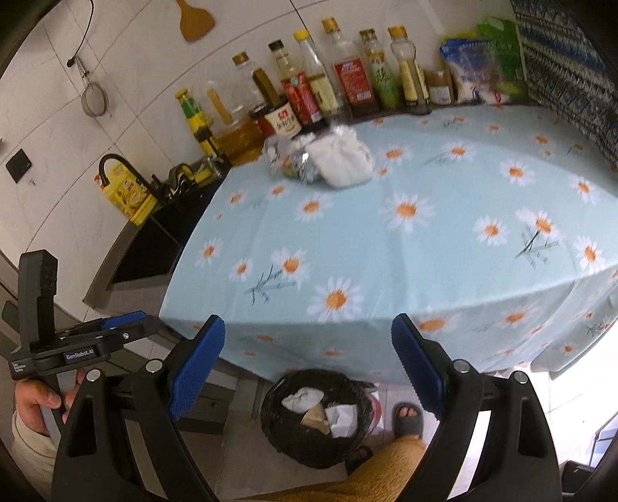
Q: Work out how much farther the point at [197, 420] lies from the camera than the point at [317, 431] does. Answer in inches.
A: Approximately 13.3 inches.
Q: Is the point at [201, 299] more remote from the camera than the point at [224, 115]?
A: No.
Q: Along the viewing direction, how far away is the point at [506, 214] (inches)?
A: Approximately 7.5 inches.
